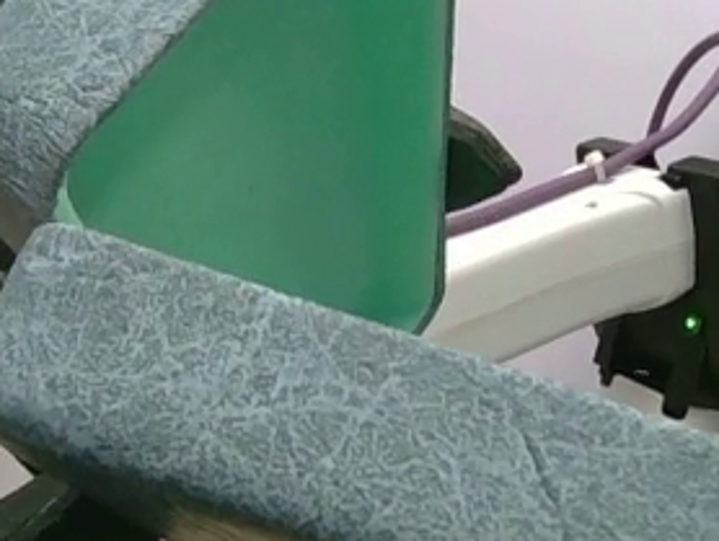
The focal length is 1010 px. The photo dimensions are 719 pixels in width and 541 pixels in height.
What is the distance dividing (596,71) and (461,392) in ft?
2.52

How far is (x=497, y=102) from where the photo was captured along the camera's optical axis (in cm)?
80.5

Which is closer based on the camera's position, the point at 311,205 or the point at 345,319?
the point at 345,319

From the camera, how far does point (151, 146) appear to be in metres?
0.10

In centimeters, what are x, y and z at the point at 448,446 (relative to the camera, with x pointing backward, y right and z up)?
(-7.3, 0.7, -1.3)

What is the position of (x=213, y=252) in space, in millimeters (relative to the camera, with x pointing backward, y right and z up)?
(-123, -17, 2)

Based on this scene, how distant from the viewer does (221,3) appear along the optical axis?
9.7 centimetres

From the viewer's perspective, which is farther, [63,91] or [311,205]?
[311,205]

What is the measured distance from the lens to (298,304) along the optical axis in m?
0.08

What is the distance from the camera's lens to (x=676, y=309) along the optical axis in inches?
17.07

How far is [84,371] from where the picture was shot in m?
0.08

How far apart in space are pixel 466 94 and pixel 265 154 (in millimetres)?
700

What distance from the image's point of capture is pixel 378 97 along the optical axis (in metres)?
0.14

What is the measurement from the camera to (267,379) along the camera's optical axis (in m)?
0.08

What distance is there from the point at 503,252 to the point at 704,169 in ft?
0.33

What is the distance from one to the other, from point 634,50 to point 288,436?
0.79m

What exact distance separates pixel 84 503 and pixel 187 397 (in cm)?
4.3

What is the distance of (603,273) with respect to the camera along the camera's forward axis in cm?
40.0

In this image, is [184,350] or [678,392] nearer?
[184,350]

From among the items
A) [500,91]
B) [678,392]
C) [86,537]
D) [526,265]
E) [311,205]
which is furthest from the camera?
[500,91]

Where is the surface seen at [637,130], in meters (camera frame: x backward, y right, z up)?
(-0.807, 0.228, 0.114)

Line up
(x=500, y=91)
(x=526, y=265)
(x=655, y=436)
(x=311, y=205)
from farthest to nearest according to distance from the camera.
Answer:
(x=500, y=91) > (x=526, y=265) > (x=311, y=205) > (x=655, y=436)
